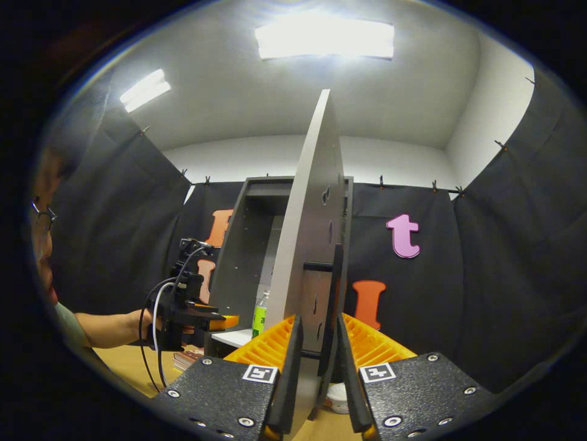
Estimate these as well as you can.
Prompt: I'd like the distance from the camera to the point at (x=254, y=356).
[A] 4.7 in
[B] 11.8 in
[C] 3.0 in
[D] 7.5 in
Response: [C] 3.0 in

Prompt: Not the pixel distance, the real one: how far is the point at (x=365, y=286) from the point at (x=169, y=193)?
[A] 74.0 in
[B] 45.9 in
Response: [B] 45.9 in

Prompt: Estimate how far the point at (x=254, y=356) lies from the point at (x=438, y=219) in the physical scene.
[A] 35.6 in
[B] 152.7 in
[C] 17.2 in
[D] 73.7 in
Response: [A] 35.6 in

Prompt: How far are the point at (x=435, y=226) and the point at (x=386, y=324) from each other?
[A] 19.9 in
[B] 31.1 in
Response: [A] 19.9 in

Prompt: What's the depth to the point at (x=169, y=193)?
[A] 71.3 in
[B] 39.6 in
Response: [B] 39.6 in

Prompt: Which of the point at (x=153, y=222) or the point at (x=435, y=226) is the shorter distance from the camera?
[A] the point at (x=153, y=222)
[B] the point at (x=435, y=226)
Response: [B] the point at (x=435, y=226)

Prompt: camera to the point at (x=365, y=286) distance pls
[A] 15.9 in
[B] 24.2 in
[C] 36.8 in
Response: [B] 24.2 in

